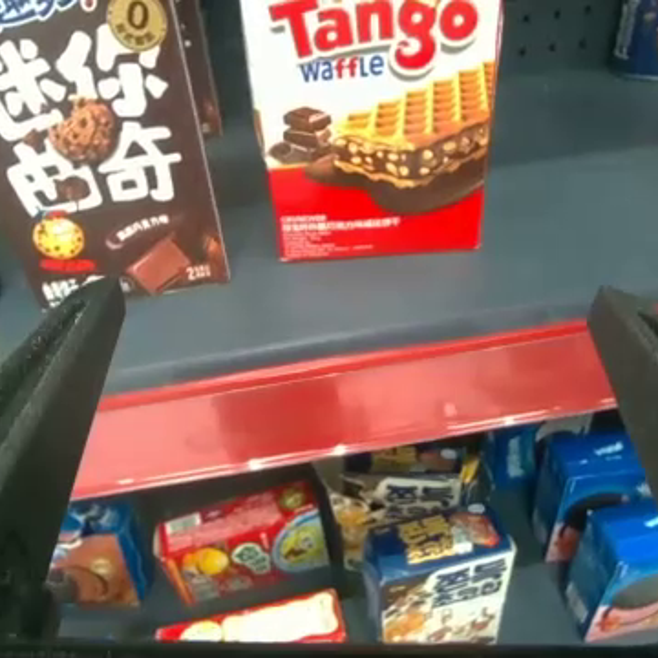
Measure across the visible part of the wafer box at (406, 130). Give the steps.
True size ≈ 9.8 cm
Endpoints: (258, 130), (490, 130)
Size in the image = 490 - 258 = 232 px
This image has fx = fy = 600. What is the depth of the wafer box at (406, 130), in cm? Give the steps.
Distance from the camera = focal length * true size / size in the image = 600 * 9.8 / 232 = 25.3 cm
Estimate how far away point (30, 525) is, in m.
0.08
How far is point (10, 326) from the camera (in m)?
0.28
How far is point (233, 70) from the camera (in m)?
0.45
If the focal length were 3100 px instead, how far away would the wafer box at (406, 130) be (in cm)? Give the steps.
Distance from the camera = focal length * true size / size in the image = 3100 * 9.8 / 232 = 130.9 cm
